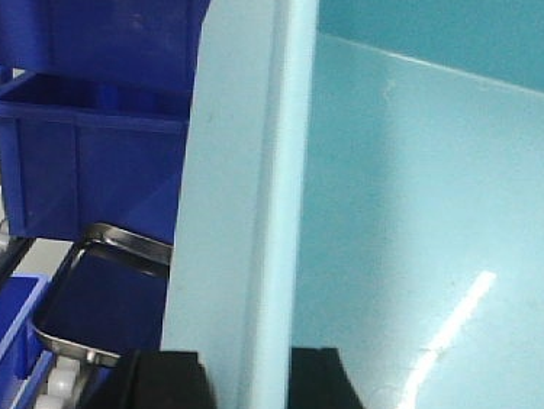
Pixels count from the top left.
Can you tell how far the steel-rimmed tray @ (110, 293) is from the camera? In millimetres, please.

The depth is 772 millimetres.

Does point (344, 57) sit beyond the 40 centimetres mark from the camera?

No

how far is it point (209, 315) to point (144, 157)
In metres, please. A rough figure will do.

That's roughly 0.72 metres.

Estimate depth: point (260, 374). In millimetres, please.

95 millimetres from the camera.

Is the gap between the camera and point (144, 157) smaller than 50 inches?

Yes

